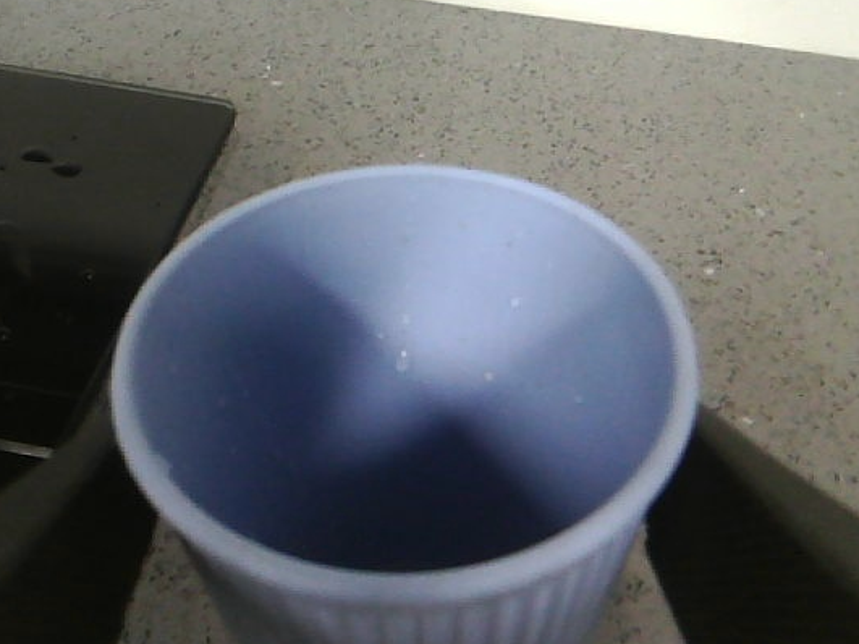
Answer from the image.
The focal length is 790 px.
Q1. Tell me how much farther the gripper must advance to line up with the pale blue ribbed cup @ <406, 406>.
[1] 3.0 centimeters
[2] 4.7 centimeters
[3] 1.9 centimeters
A1. 1

